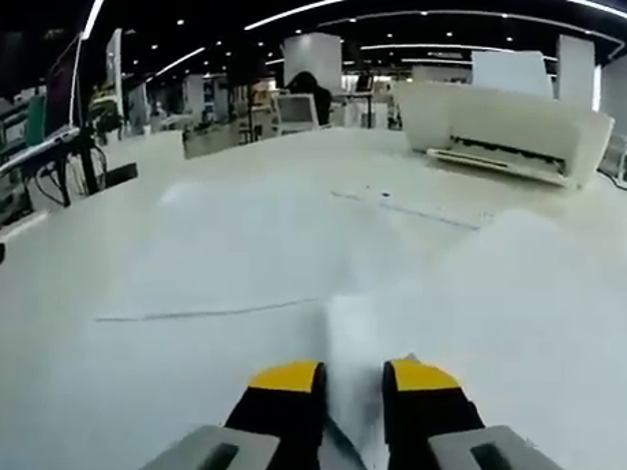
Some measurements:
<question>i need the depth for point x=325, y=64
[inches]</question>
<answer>Looks like 194.9 in.</answer>
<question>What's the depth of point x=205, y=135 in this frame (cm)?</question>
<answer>Point x=205, y=135 sits about 462.6 cm away.</answer>
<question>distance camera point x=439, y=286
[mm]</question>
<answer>That's 168 mm.</answer>
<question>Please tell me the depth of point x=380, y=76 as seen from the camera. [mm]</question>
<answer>That's 4746 mm.</answer>
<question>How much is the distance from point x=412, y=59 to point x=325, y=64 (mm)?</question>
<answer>It comes to 1701 mm.</answer>
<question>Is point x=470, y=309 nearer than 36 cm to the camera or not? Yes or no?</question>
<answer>yes</answer>
